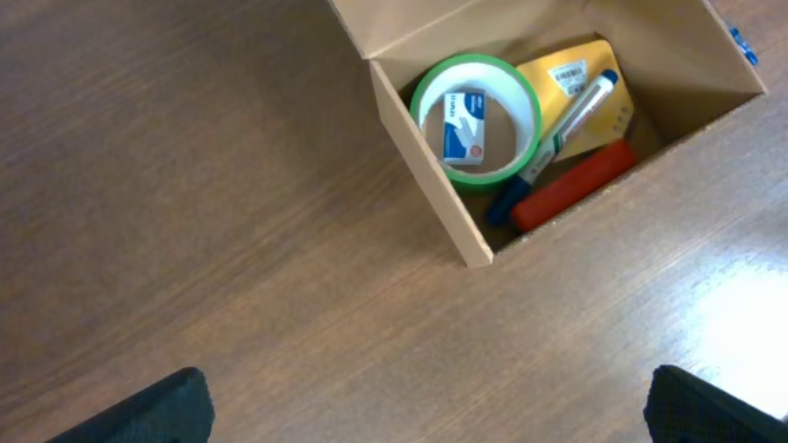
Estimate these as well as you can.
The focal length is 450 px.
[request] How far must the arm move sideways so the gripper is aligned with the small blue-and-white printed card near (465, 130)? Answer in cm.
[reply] right by 2.3
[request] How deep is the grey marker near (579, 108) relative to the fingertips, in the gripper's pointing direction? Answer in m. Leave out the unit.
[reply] 0.264
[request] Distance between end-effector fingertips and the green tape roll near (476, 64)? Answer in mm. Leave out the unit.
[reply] 258
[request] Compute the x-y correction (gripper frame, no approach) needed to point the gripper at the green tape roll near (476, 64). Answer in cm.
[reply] right by 2.8, up by 3.9
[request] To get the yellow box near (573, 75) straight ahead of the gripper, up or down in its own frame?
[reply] up
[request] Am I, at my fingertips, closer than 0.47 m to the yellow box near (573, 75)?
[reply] yes
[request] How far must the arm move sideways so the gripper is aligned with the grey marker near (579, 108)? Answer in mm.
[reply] right by 107
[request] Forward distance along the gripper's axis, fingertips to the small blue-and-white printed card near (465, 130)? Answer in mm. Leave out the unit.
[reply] 260
